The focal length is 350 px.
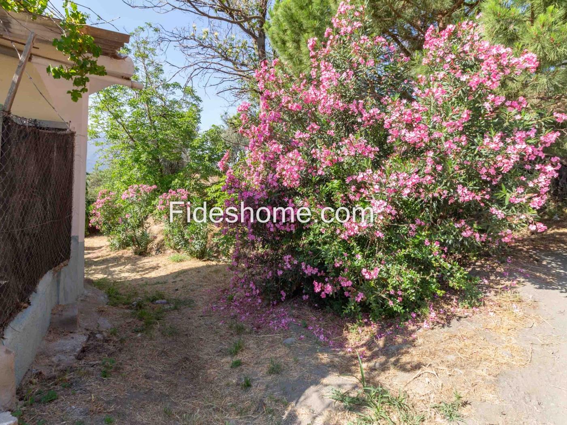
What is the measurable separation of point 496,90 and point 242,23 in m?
6.58

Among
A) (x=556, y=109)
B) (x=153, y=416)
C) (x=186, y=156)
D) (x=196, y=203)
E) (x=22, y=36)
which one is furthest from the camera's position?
(x=186, y=156)

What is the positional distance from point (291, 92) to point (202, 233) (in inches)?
159

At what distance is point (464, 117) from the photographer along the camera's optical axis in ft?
10.3

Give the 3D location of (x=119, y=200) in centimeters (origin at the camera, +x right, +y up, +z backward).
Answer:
(-444, 33, -943)

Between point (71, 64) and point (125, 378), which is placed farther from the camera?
point (71, 64)

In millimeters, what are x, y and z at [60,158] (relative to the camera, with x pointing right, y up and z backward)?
(-2258, 553, -3541)

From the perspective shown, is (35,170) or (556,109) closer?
(35,170)

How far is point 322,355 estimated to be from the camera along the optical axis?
334cm

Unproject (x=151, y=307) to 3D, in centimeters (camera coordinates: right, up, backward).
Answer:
(-176, -126, -466)

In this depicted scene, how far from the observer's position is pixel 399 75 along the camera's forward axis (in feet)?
13.6

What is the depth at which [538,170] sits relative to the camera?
11.6ft

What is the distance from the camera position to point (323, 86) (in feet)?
13.1

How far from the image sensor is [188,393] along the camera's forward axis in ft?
9.34

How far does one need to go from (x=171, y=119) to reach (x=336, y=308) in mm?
9591

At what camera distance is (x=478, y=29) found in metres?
3.53

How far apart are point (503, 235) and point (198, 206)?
20.2ft

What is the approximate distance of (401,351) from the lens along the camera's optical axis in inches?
129

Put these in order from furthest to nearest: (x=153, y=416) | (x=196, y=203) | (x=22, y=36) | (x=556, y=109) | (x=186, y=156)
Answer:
1. (x=186, y=156)
2. (x=196, y=203)
3. (x=556, y=109)
4. (x=22, y=36)
5. (x=153, y=416)

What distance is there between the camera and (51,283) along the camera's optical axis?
3584 mm

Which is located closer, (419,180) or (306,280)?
(419,180)

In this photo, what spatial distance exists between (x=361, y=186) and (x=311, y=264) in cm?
103

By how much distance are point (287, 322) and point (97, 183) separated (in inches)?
725
